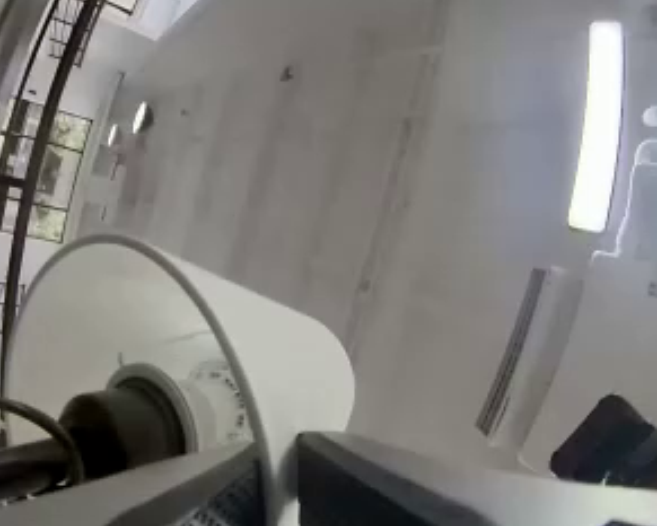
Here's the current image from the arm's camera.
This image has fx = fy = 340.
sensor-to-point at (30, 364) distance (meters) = 0.12
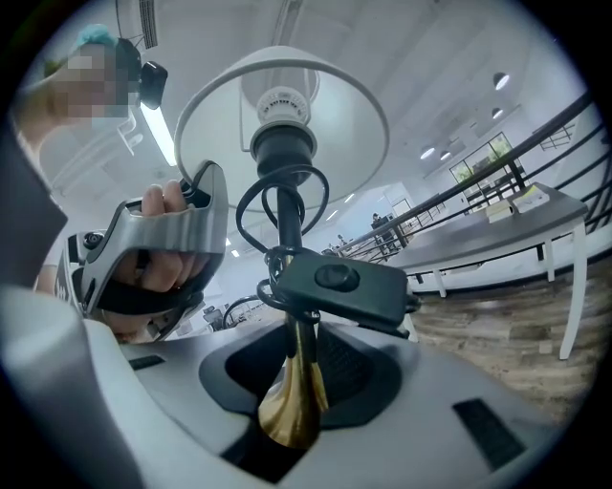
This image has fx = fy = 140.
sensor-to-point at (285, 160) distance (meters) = 0.13
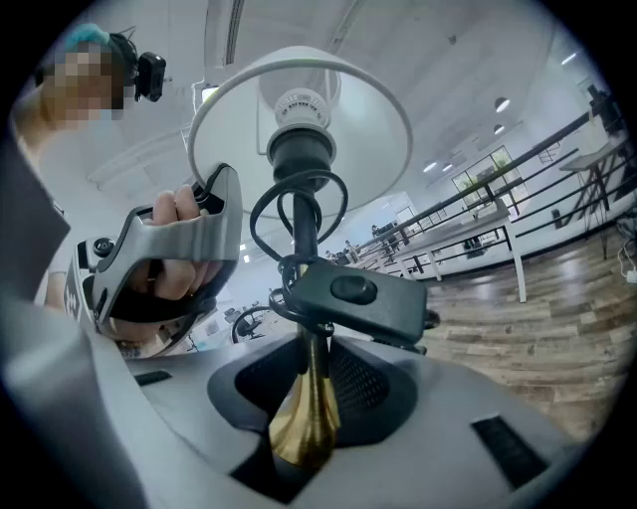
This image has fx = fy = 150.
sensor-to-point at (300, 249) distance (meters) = 0.11
